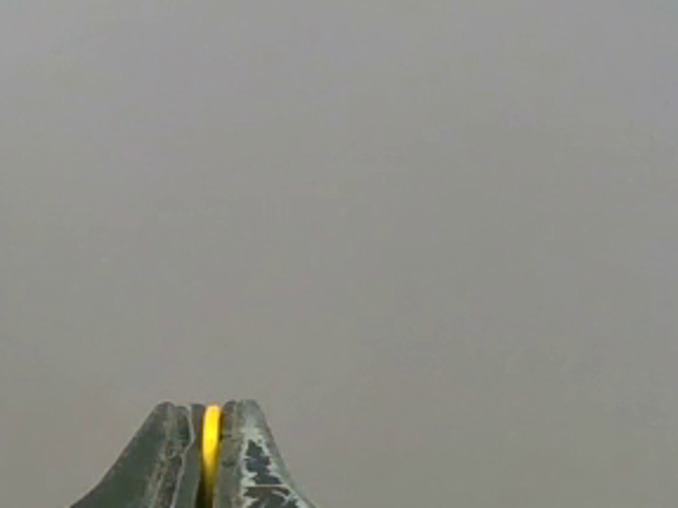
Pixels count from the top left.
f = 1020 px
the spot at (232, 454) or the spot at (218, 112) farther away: spot at (218, 112)
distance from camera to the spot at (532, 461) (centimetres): 82
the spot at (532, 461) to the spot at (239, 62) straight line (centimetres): 40
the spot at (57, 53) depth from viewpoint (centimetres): 64
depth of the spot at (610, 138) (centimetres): 71
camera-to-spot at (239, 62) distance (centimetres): 65
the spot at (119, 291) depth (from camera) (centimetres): 71
